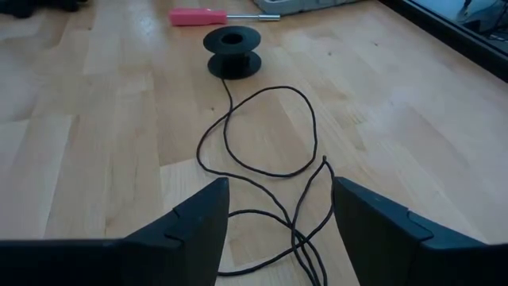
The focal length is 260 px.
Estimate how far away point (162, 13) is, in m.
0.414
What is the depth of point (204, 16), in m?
0.383
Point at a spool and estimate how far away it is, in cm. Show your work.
Pixel: (232, 40)
Edge pixels: (232, 26), (232, 79)
Size in pixels = 79 - 26 = 53 px
True size: about 6.5 cm
Depth = focal length * true size / size in pixels = 260 * 6.5 / 53 = 31.9 cm
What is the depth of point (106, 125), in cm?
25.4
